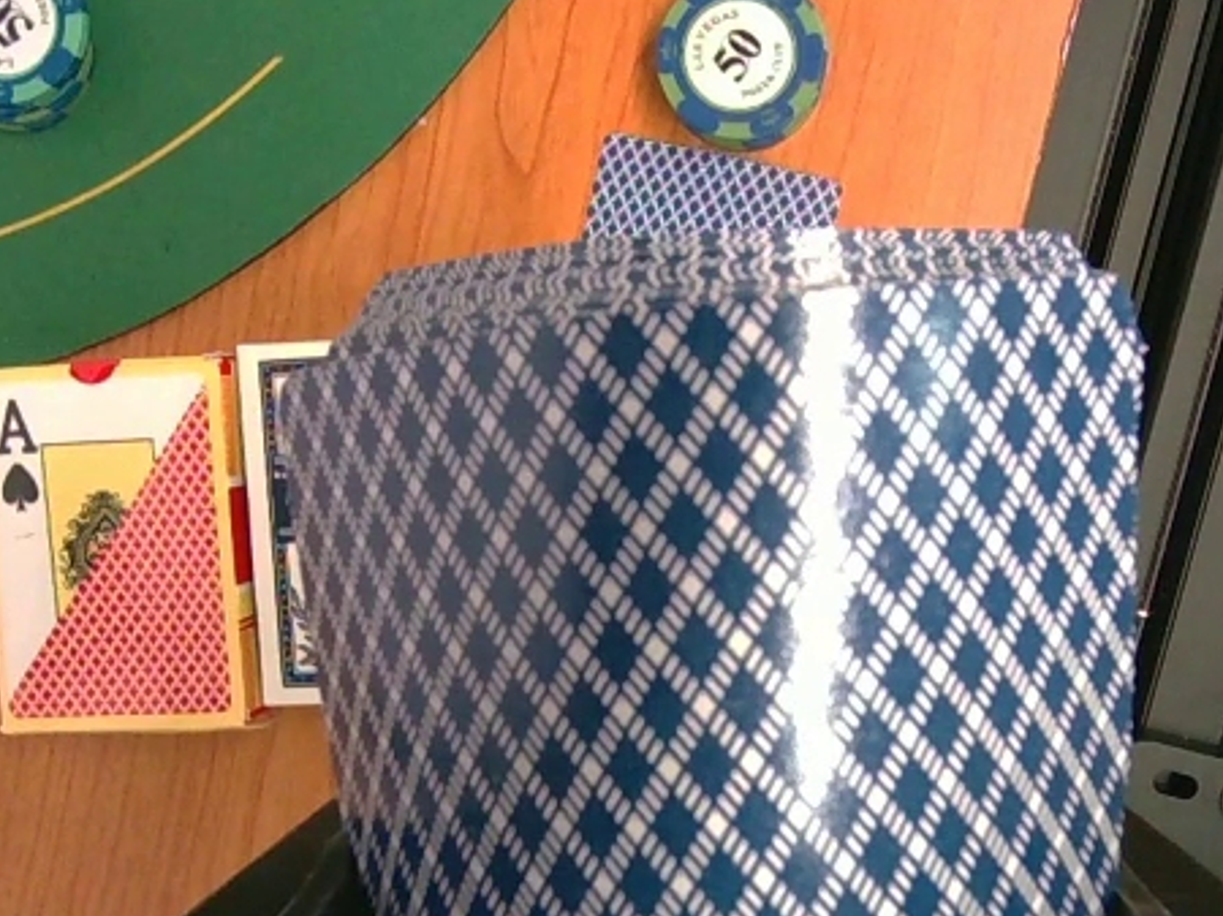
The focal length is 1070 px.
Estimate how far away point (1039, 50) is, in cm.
26.2
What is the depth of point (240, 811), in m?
0.281
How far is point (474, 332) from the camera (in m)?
0.062
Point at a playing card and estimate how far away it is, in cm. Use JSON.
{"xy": [262, 362], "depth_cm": 25.5}
